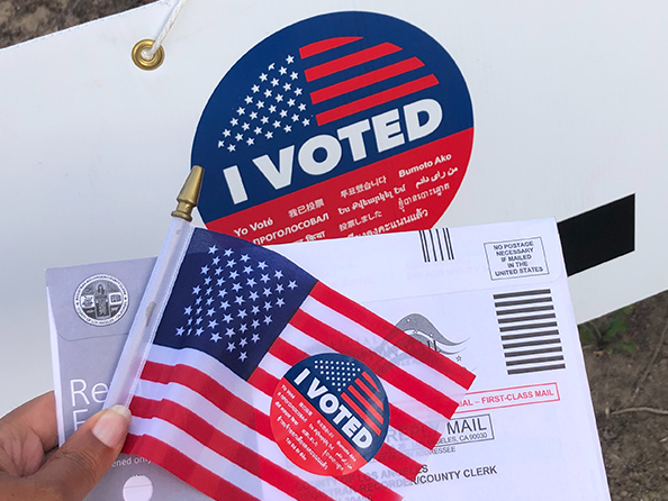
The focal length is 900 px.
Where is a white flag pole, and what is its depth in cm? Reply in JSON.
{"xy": [155, 293], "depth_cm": 41.4}
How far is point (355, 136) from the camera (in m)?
0.552
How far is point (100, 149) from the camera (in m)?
0.520
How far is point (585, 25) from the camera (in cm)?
57.5
